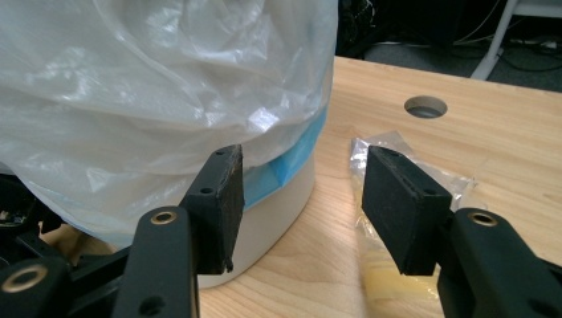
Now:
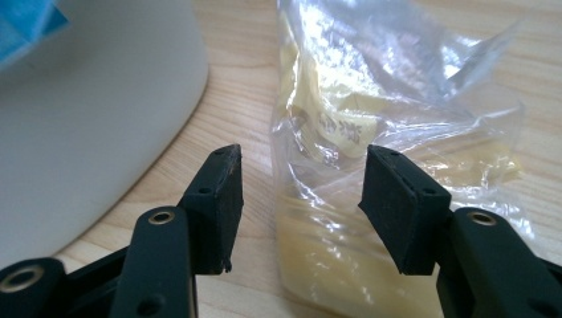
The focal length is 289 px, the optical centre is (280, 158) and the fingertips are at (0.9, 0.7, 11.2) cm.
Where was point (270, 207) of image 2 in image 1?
[355, 266]
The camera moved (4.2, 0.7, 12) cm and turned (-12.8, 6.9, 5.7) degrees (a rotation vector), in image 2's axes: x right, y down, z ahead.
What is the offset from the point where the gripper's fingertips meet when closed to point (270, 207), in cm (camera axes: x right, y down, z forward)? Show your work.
Match in image 1: (355, 266)
Lens distortion: small
Corrected for the turn = (355, 266) rotated by (12.8, -6.9, -5.7) degrees = (322, 190)
Shift in x = 322 - 270 = 52 px
Pixels from centre = 322 - 280 = 42 px
Depth = (focal length × move right - pixels from centre × move ahead) / shift = (289 × 4.2 - 42 × 12) / 52 = (1213.8 - 504) / 52 = 709.8 / 52 = 13.6 cm
Right of the camera = (x - centre x) × depth / focal length = (270 - 280) × 13.6 / 289 = -0.5 cm
Down from the camera = (y - centre y) × depth / focal length = (207 - 158) × 13.6 / 289 = 2.3 cm
Offset = (right, down, depth) - fingertips = (-0.5, 2.3, 13.6) - (0.9, 0.7, 11.2) = (-1.4, 1.6, 2.4) cm
Would closing now pinch that exact spot? no
